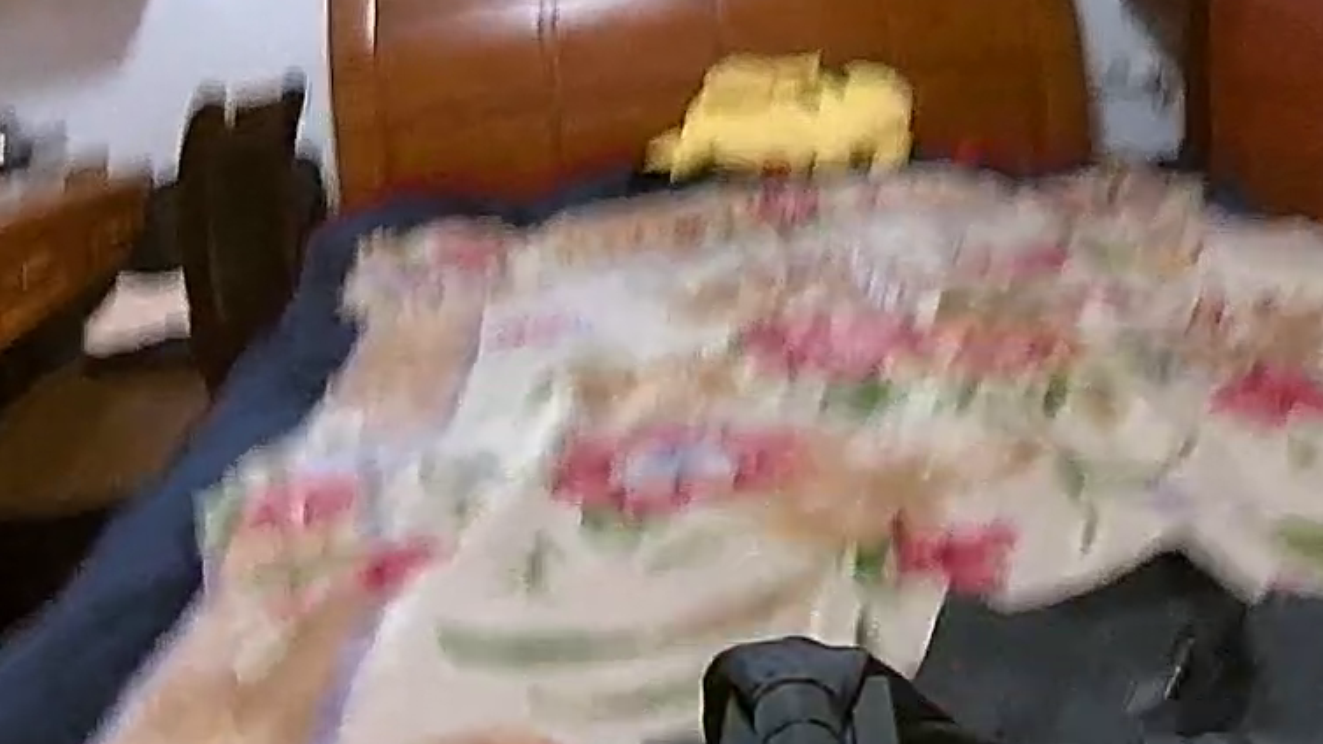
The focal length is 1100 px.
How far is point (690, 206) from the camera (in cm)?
151.9
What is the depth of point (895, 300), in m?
1.14
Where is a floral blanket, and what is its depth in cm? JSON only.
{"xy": [609, 444], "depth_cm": 80.6}
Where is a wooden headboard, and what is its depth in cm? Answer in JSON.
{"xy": [522, 64], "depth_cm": 168.5}
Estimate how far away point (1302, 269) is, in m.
1.04
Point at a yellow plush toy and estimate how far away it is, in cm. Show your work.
Position in the image: (765, 111)
Edge pixels: (685, 118), (911, 108)
Size in pixels = √((911 − 685)² + (118 − 108)²) = 226 px
Physical size ≈ 35.2 cm
Depth = focal length × physical size ÷ size in pixels = 1100 × 35.2 ÷ 226 = 171.3 cm
